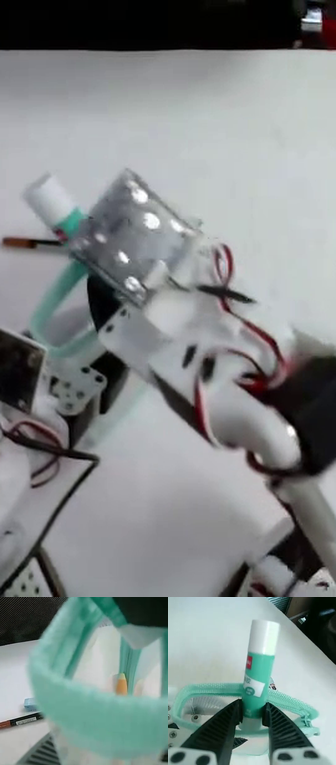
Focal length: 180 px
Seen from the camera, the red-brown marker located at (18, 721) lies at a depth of 27.8 cm.
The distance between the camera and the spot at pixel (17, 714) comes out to 29.5 cm.
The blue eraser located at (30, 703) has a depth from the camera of 29.5 cm.
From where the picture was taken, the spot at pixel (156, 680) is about 34.1 cm away.
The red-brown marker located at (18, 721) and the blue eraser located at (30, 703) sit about 3.2 cm from each other.
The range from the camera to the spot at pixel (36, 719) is 28.3 cm.
